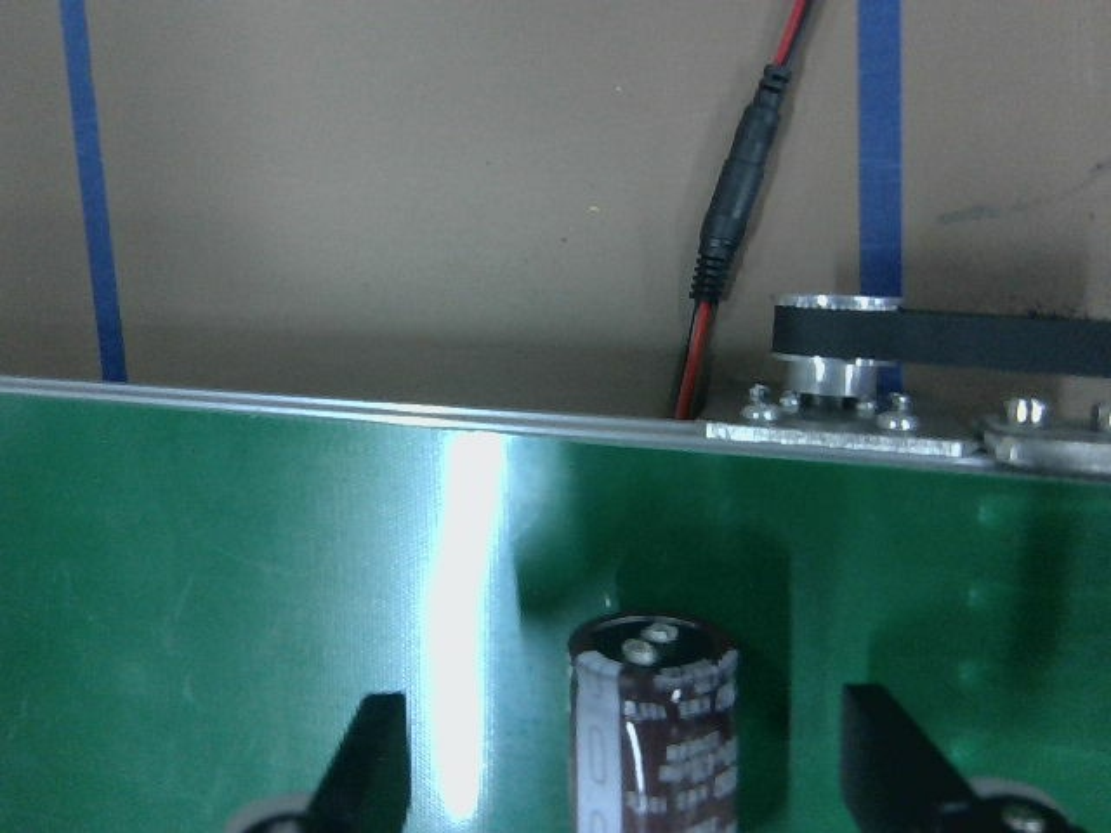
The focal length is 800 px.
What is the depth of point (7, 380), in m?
0.21
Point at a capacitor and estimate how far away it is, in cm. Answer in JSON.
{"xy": [653, 677], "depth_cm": 13.5}
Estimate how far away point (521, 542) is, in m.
0.17
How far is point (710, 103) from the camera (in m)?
0.21
